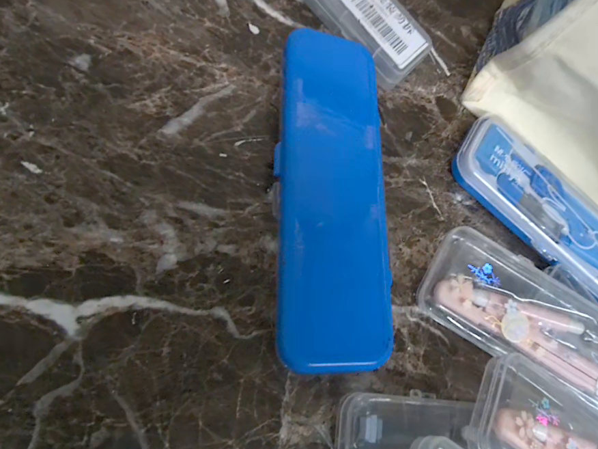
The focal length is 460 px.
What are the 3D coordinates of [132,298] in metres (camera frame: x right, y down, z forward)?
(-0.062, 0.026, 0.193)

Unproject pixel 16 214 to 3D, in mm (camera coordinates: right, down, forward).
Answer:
(-103, -4, 191)

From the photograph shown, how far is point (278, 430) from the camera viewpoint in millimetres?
193

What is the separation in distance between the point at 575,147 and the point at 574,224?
0.045 m

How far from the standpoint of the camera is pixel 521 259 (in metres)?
0.214

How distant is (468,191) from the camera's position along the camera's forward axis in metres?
0.253

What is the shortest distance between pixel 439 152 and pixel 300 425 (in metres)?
0.156

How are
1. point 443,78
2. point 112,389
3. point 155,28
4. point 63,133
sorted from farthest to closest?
point 443,78 → point 155,28 → point 63,133 → point 112,389

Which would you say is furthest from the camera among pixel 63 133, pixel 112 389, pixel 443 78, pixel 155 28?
pixel 443 78

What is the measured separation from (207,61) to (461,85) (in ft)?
0.518

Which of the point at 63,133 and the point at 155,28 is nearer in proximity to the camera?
the point at 63,133

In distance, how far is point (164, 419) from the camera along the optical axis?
0.184 metres

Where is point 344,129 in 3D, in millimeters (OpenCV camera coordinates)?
(24, -45, 226)

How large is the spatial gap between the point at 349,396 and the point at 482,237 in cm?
9.3

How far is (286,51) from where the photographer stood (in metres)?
0.232

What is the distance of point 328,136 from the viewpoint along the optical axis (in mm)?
222

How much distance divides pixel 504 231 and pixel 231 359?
0.166 metres

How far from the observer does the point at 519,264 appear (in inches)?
8.37

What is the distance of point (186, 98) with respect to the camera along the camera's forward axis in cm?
22.5

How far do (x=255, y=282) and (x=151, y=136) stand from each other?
0.250ft

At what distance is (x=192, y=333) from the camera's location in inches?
7.71

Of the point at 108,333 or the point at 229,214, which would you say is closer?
the point at 108,333

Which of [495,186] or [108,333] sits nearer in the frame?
[108,333]
